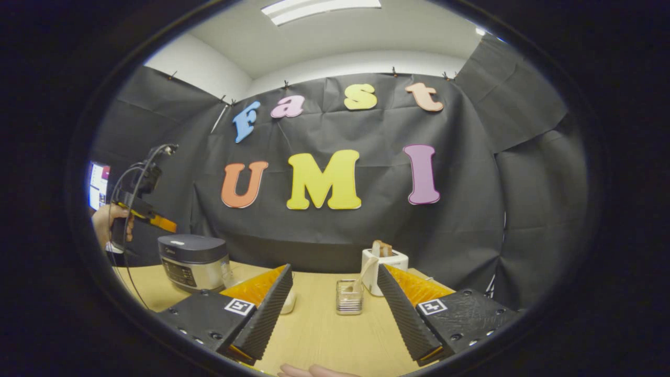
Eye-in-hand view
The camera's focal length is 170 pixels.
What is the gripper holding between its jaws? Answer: The gripper isn't holding anything; its jaws are open.
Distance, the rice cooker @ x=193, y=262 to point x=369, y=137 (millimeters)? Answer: roughly 892 millimetres
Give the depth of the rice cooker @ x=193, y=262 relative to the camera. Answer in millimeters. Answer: roughly 311 millimetres
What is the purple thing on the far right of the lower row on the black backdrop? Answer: It is a large letter I.
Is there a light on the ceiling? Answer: Yes, there is a bright light on the ceiling.
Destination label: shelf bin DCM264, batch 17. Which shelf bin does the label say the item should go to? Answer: The item should go to shelf bin DCM264.
